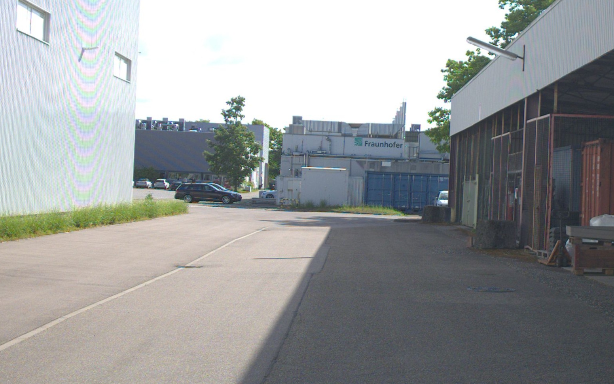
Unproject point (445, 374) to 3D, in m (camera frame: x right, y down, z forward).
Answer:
(1.14, 1.49, 11.16)

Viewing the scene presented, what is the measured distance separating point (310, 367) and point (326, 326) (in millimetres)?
3279

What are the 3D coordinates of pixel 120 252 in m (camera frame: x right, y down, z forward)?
(-3.94, 1.27, 28.70)

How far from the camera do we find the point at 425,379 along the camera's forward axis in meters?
10.9

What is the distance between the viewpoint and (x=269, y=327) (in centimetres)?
1441

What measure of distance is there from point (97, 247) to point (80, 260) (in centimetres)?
419

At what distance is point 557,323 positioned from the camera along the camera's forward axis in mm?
15474

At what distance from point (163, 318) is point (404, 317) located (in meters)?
2.78

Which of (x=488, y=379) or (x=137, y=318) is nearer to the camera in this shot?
(x=488, y=379)

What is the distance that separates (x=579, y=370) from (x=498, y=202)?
35.6 meters

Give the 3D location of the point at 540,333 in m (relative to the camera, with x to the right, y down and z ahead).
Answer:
(2.51, 1.50, 14.53)

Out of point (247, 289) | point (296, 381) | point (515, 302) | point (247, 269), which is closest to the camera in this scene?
point (296, 381)

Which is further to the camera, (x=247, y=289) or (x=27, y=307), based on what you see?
(x=247, y=289)

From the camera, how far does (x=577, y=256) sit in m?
26.8

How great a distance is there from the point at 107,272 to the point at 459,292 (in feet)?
20.2

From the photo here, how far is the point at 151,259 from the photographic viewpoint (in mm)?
26626

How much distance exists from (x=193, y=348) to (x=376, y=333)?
2.31m

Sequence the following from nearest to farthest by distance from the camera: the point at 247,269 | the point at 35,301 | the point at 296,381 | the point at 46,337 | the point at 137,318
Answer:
the point at 296,381, the point at 46,337, the point at 137,318, the point at 35,301, the point at 247,269

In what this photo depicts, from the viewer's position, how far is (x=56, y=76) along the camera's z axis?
43299mm

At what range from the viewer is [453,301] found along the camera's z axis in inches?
716

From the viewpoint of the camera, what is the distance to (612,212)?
92.0ft

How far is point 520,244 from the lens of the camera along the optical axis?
34040 mm

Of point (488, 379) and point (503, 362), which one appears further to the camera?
point (503, 362)
